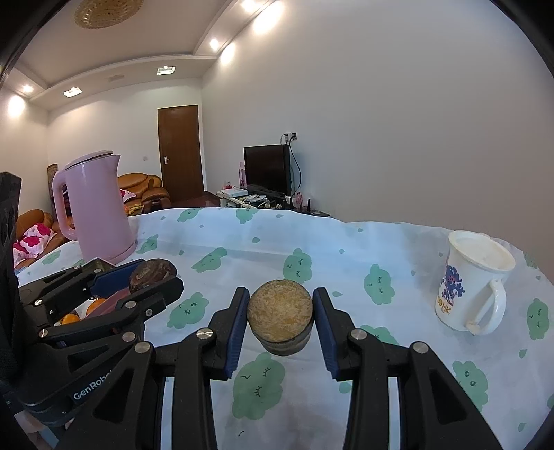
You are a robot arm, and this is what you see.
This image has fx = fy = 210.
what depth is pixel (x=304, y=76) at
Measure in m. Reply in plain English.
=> Measured from the camera, pixel (x=304, y=76) is 1.370 metres away.
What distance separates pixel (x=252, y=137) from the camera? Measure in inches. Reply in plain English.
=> In camera coordinates, pixel (x=252, y=137) has a depth of 88.5 inches.
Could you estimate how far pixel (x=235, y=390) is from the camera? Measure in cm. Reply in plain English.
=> The estimated depth of pixel (x=235, y=390) from the camera is 14.4 centimetres.
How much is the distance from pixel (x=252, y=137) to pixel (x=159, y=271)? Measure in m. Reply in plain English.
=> The estimated distance from pixel (x=159, y=271) to pixel (x=252, y=137) is 2.431 metres.
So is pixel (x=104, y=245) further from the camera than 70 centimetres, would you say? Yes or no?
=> No
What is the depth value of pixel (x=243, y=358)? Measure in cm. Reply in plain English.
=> In this image, the depth of pixel (x=243, y=358) is roughly 17.7 centimetres.
